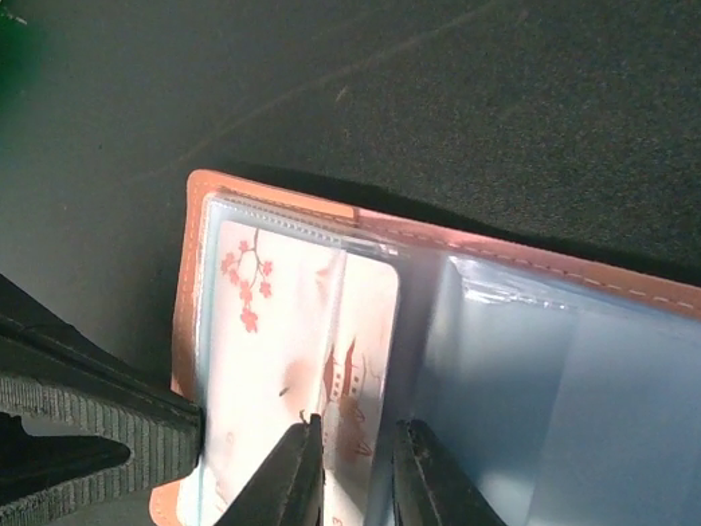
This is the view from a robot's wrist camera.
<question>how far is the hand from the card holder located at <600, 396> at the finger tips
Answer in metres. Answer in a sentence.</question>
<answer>The distance separating the card holder located at <600, 396> from the fingertips is 0.042 m.</answer>
